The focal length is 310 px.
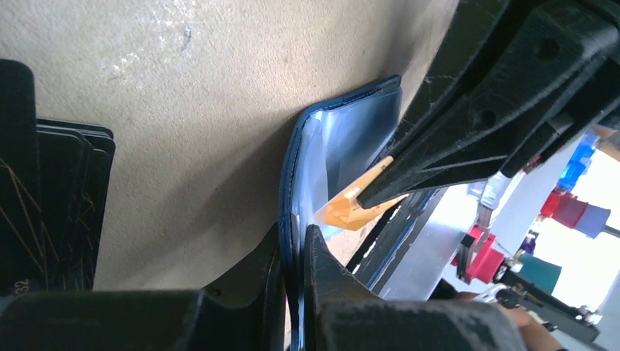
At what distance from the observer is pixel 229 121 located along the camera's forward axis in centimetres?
12.2

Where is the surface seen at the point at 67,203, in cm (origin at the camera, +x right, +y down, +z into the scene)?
(-6.6, 0.7, 8.2)

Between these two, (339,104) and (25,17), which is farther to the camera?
(339,104)

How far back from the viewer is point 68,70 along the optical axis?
0.079m

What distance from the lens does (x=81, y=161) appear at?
0.081m

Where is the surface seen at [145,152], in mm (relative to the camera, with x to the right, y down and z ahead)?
(-56, -9, 102)

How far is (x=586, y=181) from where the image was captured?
2.407 meters

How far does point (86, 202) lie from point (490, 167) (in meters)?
0.183

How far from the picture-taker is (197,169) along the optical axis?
0.394 ft

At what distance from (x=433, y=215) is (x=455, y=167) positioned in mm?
265

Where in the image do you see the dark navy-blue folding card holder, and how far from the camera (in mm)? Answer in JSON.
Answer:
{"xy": [349, 135], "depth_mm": 177}

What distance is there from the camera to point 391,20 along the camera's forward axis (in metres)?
0.173

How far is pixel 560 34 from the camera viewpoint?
0.098m

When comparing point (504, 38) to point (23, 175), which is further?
point (504, 38)

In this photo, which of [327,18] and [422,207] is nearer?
[327,18]

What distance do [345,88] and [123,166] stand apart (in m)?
0.112

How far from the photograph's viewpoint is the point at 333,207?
178 mm

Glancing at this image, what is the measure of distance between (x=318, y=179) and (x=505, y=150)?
0.095 metres

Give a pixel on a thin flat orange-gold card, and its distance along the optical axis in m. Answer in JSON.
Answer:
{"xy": [349, 208], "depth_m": 0.183}

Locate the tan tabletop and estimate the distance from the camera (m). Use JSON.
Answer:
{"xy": [183, 110], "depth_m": 0.106}
